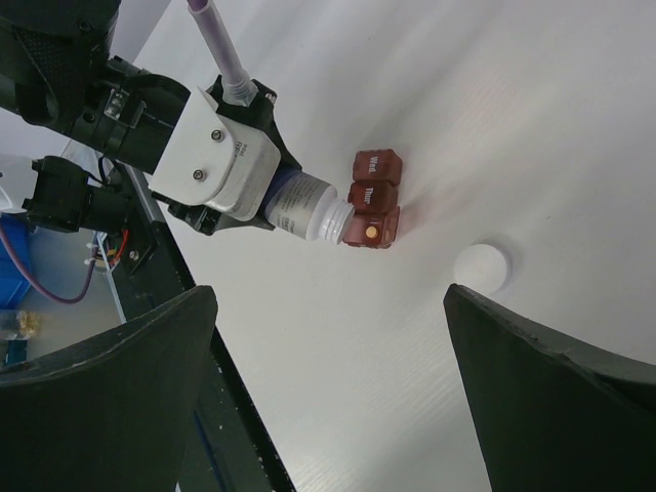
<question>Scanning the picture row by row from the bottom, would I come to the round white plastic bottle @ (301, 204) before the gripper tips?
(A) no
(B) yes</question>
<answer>(A) no</answer>
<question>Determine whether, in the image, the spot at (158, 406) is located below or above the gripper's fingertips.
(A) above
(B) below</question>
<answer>(B) below</answer>
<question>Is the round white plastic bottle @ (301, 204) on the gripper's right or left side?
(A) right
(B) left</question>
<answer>(B) left</answer>
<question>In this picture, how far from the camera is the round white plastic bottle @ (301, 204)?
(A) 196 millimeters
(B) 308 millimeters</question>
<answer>(B) 308 millimeters</answer>
